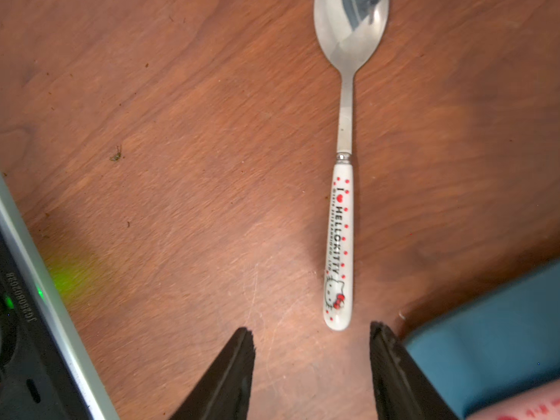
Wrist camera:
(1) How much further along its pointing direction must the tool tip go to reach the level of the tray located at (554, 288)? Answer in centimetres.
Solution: 3.0 centimetres
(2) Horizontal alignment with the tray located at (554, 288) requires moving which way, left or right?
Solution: right
